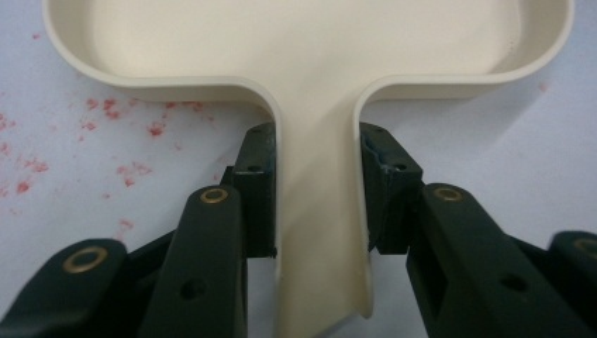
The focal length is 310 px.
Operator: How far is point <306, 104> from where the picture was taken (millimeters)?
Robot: About 106 mm.
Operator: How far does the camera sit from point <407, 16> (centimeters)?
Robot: About 11.2 cm.
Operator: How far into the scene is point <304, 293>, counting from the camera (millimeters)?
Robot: About 96 mm.
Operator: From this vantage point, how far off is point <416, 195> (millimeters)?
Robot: About 74 mm.
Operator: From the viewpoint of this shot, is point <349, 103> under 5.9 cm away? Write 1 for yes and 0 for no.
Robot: 0
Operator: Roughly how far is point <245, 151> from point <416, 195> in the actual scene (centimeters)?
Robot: About 4.4 cm.
